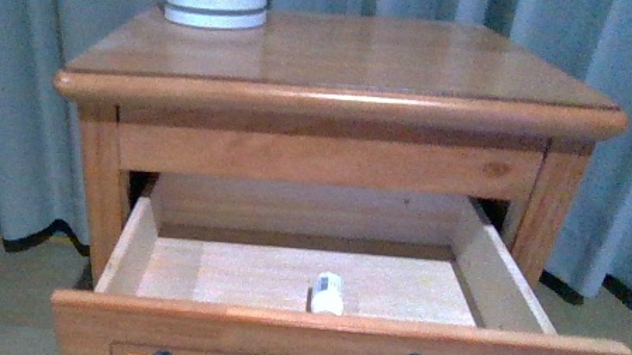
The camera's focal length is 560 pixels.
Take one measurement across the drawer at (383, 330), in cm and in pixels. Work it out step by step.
Real size ≈ 36.2 cm
Edges: (53, 303), (627, 351)
Size in pixels = √((627 - 53)² + (351 - 303)²) = 576 px
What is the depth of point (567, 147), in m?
0.47
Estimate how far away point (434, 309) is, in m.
0.53
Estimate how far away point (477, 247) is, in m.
0.54
